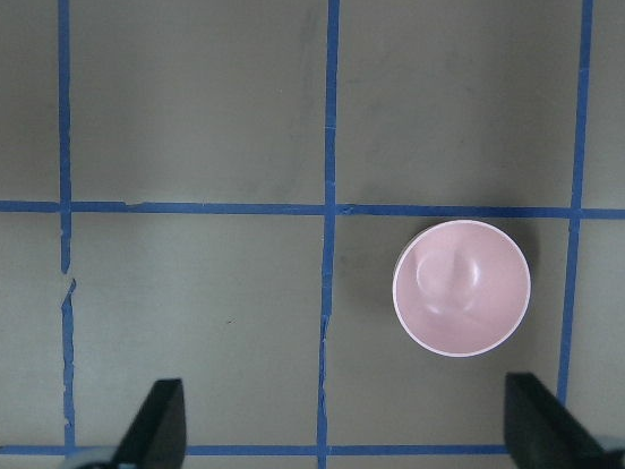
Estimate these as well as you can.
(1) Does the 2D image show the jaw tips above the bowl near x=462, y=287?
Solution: No.
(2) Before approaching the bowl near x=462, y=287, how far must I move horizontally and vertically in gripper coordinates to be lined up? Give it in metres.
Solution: It's 0.137 m to the right and 0.061 m down in the gripper's frame.
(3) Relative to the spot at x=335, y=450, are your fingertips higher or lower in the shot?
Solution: The fingertips are higher in the shot.
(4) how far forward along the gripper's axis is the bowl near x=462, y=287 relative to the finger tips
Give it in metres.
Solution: 0.336 m or so.
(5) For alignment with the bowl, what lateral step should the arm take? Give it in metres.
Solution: 0.137 m to the right.
